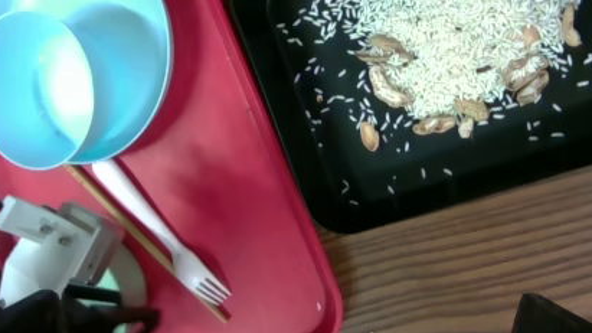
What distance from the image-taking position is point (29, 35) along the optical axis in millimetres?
360

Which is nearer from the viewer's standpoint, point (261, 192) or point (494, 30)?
point (494, 30)

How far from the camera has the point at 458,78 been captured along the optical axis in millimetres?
292

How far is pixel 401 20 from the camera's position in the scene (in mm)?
298

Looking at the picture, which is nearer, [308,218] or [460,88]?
[460,88]

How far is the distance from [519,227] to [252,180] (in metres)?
0.184

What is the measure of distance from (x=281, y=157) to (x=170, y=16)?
13.3 cm

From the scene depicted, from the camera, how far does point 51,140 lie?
383mm

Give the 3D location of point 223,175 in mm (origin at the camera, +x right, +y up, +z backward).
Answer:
(-55, -6, -358)

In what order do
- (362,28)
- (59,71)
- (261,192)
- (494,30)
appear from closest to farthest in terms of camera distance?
1. (494,30)
2. (362,28)
3. (261,192)
4. (59,71)

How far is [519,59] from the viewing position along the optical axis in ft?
0.919

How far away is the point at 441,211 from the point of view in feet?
1.038

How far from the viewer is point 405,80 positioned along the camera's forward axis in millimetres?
305

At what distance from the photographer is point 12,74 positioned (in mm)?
373

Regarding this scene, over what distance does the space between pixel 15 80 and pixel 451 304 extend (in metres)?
0.380

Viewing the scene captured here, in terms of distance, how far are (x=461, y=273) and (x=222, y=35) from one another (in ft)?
0.772

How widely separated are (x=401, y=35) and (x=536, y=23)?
0.260ft

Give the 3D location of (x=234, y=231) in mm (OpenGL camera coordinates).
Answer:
(-48, -50, -363)

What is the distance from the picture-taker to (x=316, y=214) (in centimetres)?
30.7

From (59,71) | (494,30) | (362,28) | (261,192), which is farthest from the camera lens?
(59,71)

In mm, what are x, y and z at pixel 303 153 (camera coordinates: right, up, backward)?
(5, 9, -323)

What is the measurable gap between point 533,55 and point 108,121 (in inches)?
11.78
